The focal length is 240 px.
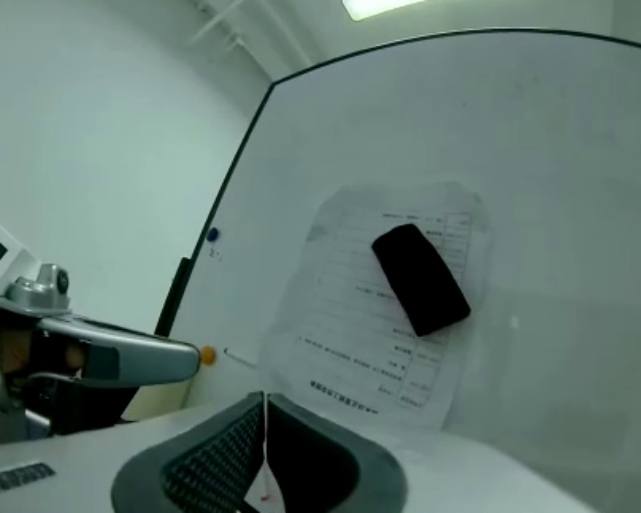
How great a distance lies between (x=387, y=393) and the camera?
0.718ft

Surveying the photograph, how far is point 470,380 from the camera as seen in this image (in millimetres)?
196

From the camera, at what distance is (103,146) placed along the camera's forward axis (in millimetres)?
988

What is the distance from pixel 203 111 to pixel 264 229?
1.72 m

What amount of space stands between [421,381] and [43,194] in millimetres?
1691

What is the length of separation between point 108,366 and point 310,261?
0.891 ft

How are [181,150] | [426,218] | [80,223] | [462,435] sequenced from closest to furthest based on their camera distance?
[462,435]
[426,218]
[80,223]
[181,150]

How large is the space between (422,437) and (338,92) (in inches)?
23.43

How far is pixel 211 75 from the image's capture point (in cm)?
157.0

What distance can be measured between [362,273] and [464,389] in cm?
15.9

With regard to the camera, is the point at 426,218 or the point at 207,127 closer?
the point at 426,218

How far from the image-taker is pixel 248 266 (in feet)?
1.26

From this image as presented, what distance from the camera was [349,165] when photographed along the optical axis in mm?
371

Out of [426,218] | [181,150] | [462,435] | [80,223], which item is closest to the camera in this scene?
[462,435]

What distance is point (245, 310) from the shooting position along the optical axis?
1.128ft

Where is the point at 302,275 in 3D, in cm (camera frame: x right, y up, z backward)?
(-2.4, -2.6, -32.4)

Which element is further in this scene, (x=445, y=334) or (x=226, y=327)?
(x=226, y=327)

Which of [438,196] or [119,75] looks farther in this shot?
[119,75]

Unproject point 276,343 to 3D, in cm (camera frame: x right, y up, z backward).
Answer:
(-5.3, -11.3, -29.4)

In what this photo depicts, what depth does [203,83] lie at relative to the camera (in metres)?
1.51

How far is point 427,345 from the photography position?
0.23m

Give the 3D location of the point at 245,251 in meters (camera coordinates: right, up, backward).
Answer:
(-0.130, 0.009, -0.403)

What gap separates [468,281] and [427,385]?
10.7 cm
